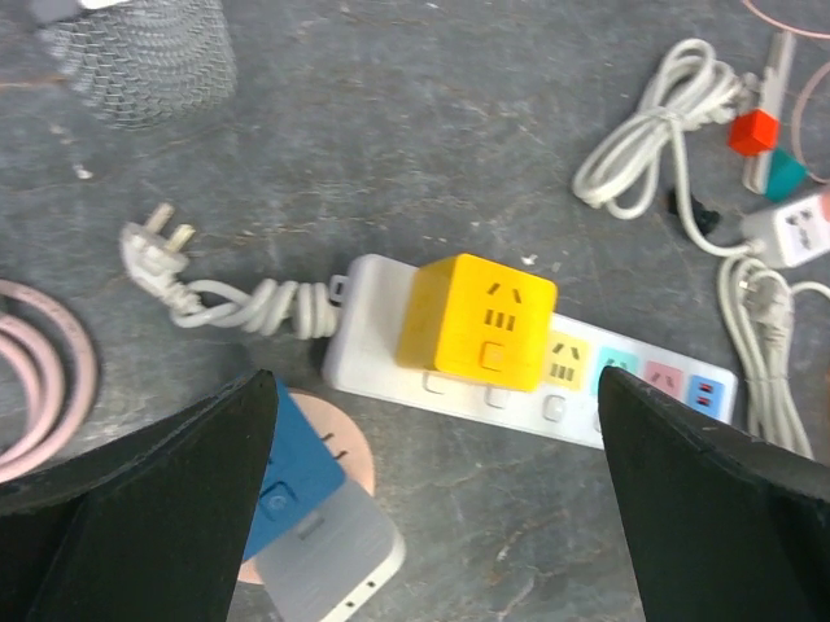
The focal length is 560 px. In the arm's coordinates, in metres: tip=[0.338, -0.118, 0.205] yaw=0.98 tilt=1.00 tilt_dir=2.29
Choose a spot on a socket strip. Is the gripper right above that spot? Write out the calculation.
Socket strip: at (798, 236)
Where the gripper would land: (311, 365)
Offset right in the picture ≈ 0.383 m
Offset up in the picture ≈ 0.098 m
Picture right, in the arm's axes = (cos(yaw), sin(yaw)) = (cos(0.98), sin(0.98)) = (0.557, 0.830)
Picture up, in the arm's axes = (-sin(yaw), cos(yaw)) = (-0.830, 0.557)
Move = offset right × picture right + offset up × picture up = 0.383 × (0.557, 0.830) + 0.098 × (-0.830, 0.557) = (0.132, 0.372) m
Goal = tip + move = (0.338, -0.118) + (0.132, 0.372) = (0.470, 0.254) m
Length of the move = √(0.132² + 0.372²) = 0.395 m
Lined up (within 0.02 m)? 0.395 ≥ 0.02, so no
